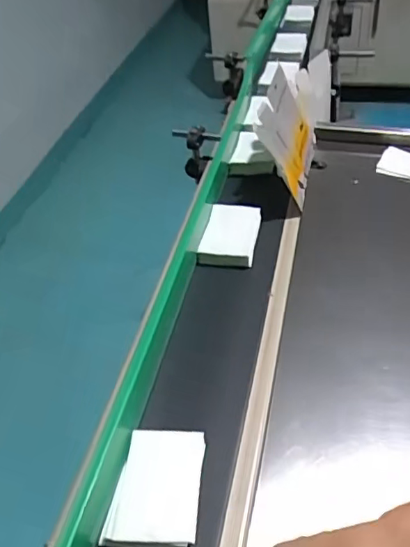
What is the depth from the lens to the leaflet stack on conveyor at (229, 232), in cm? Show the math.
Edges: (202, 235), (258, 235)
Real size parallel to the image plane ≈ 7.3 cm
Apparent size = 258 − 202 = 56 px
Focal length ≈ 530 px
Distance from the camera = focal length × real size / apparent size = 530 × 7.3 / 56 = 69.1 cm
